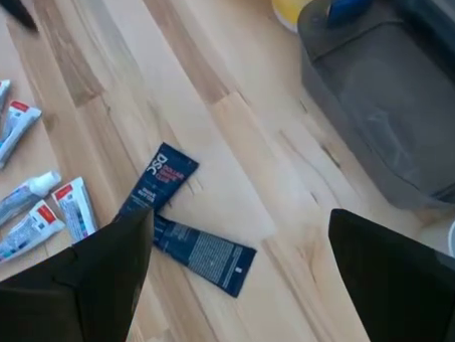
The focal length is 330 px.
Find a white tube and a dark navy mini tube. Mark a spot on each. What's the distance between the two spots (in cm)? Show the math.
White tube: at (40, 224), depth ≈ 33.8 cm
Dark navy mini tube: at (172, 167), depth ≈ 33.3 cm
Difference in the image plane ≈ 15.0 cm
Depth difference = 33.8 − 33.3 = 0.5 cm
Straight-line distance = √(difference in the image plane² + depth difference²) = √(15.0² + 0.5²) = 15.0 cm
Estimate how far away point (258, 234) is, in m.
0.309
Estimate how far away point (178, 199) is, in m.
0.333
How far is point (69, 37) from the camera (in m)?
0.418
